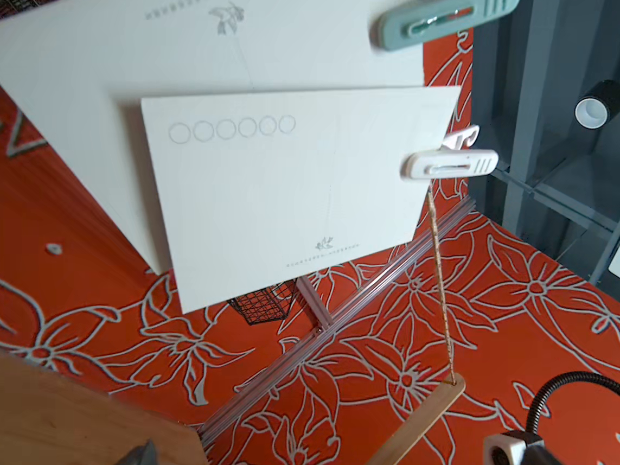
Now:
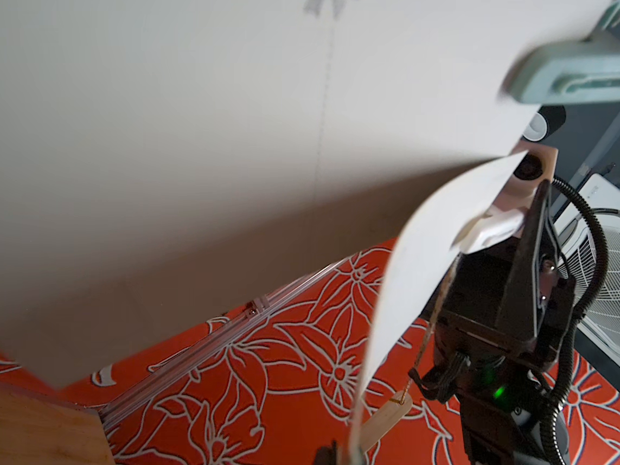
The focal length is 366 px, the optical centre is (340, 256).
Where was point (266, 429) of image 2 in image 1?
[342, 438]
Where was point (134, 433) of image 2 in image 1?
[227, 449]
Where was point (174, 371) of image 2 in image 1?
[255, 391]
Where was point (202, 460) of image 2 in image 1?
out of view
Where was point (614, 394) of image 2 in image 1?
out of view
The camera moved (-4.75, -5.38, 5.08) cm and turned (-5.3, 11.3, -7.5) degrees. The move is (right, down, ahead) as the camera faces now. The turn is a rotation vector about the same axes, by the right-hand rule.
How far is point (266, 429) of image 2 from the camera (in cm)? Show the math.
Same point in image 1: (342, 438)
Lens distortion: small, but non-square pixels can throw off triangulation
Depth by eye ≈ 80.2 cm
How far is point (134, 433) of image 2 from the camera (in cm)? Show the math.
Same point in image 1: (227, 449)
Lens distortion: small, but non-square pixels can throw off triangulation
Depth by eye ≈ 79.8 cm
